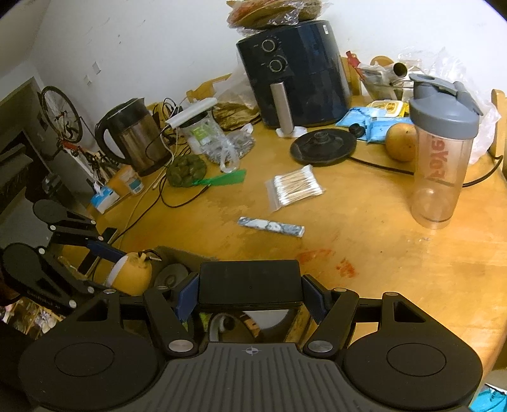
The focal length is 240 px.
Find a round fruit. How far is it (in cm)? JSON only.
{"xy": [401, 141], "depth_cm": 34.3}
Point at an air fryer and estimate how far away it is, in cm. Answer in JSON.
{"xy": [298, 73], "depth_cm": 47.8}
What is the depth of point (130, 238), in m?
0.52
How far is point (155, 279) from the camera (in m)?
0.33
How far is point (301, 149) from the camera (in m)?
0.50
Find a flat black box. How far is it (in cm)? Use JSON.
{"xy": [250, 280], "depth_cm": 13.0}
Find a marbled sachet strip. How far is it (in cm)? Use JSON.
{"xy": [271, 227], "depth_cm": 37.2}
